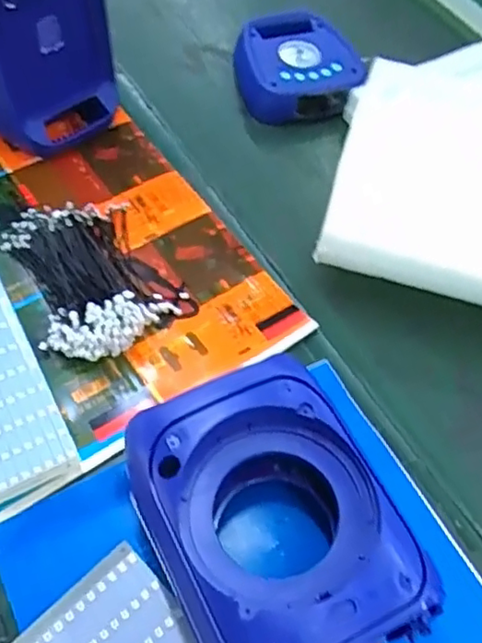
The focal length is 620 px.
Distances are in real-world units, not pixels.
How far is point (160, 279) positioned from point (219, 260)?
0.215 feet

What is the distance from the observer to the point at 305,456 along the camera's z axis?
474 millimetres

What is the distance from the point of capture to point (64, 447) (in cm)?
53.1

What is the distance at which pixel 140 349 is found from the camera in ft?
1.989

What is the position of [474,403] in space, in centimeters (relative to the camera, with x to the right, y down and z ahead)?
(22.8, 8.0, 59.9)

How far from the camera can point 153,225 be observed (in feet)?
2.236

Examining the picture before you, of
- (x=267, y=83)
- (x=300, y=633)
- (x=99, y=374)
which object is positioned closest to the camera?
(x=300, y=633)

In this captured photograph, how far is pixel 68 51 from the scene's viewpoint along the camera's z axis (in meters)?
0.658

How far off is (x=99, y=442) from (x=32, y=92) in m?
0.394

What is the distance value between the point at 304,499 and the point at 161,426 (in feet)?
0.480

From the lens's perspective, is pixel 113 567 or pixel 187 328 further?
pixel 187 328

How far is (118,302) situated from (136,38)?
59.7cm

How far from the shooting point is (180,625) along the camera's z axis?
469 mm

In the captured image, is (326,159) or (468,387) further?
(326,159)

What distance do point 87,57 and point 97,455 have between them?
42.4 cm

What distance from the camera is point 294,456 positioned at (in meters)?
0.478

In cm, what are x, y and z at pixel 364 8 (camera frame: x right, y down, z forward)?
(19.7, -49.5, 101.2)

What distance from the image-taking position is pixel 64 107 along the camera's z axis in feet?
2.366

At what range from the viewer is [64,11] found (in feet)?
1.999

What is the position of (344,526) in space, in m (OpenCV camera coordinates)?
(0.076, 0.150, 0.445)

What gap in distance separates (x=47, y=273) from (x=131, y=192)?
0.136 meters

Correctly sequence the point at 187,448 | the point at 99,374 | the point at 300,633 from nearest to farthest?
the point at 300,633
the point at 187,448
the point at 99,374

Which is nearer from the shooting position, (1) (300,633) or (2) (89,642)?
(1) (300,633)
